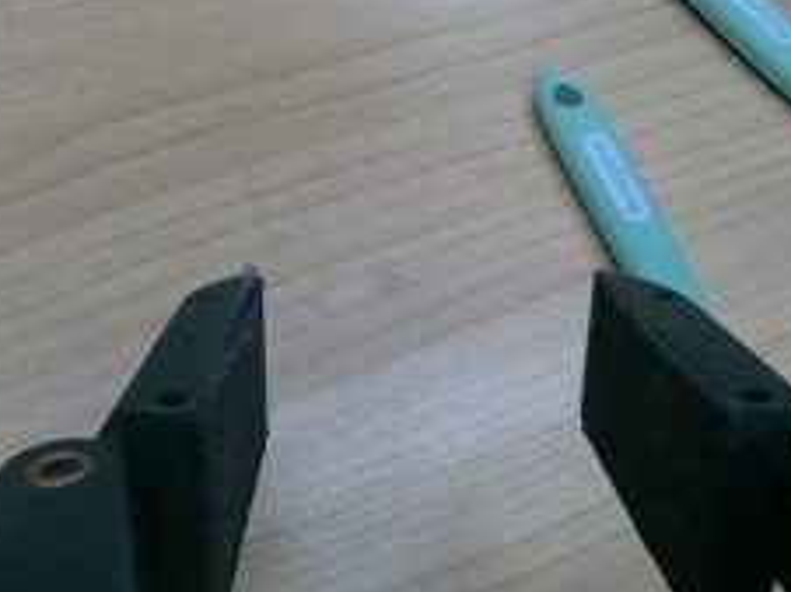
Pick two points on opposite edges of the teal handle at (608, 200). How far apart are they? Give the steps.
Real span ≈ 1.4 cm
Endpoints: (588, 212), (643, 181)
Span in pixels = √((643 - 588)² + (212 - 181)²) = 63 px
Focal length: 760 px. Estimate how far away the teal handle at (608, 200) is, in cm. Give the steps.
Distance = focal length × real span / span in pixels = 760 × 1.4 / 63 = 16.9 cm
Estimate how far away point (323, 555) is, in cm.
13.2
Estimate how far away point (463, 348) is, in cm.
15.1
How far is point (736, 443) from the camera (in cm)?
7.0
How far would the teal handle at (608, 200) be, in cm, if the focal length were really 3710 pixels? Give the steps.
Distance = focal length × real span / span in pixels = 3710 × 1.4 / 63 = 82.4 cm
